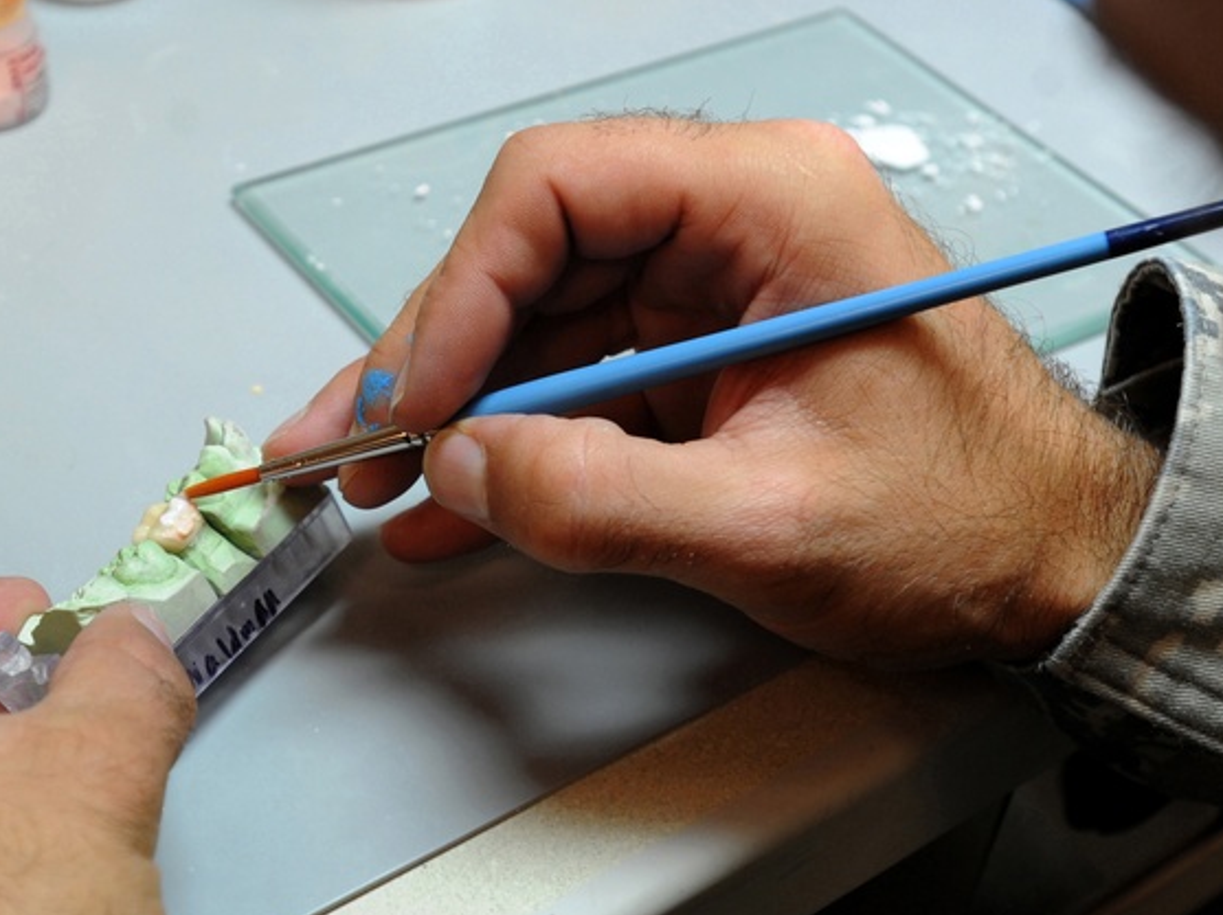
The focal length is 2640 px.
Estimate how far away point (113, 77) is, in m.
0.553
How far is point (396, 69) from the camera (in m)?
0.566
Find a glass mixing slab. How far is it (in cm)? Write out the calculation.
Location: (734, 77)
Edge pixels: (233, 196), (1136, 209)
Span in the image = √((1136 - 233)² + (209 - 196)²) = 903 px
True span ≈ 18.5 cm
Depth = focal length × true span / span in the image = 2640 × 18.5 / 903 = 54.1 cm
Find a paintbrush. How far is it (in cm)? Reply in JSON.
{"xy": [754, 343], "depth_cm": 43.0}
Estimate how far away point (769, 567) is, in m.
0.423
